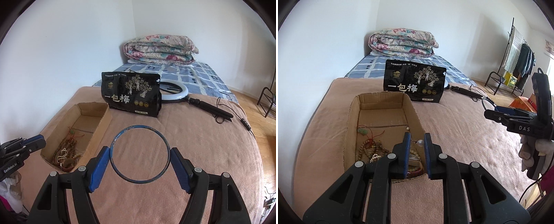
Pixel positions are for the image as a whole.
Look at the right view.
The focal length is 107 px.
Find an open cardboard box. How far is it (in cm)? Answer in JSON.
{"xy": [381, 98], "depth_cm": 33.3}
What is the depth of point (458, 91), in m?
0.557
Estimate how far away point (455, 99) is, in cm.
49.7
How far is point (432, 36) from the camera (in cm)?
92.1
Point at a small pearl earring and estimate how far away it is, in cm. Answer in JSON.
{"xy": [420, 142], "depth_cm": 11.9}
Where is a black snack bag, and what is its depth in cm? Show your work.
Position in the image: (415, 82)
Edges: (383, 76), (444, 86)
Span in pixels = sqrt((444 - 383)**2 + (86 - 76)**2) = 62 px
Physical span ~ 23.3 cm
Depth = focal length * physical span / span in pixels = 107 * 23.3 / 62 = 40.2 cm
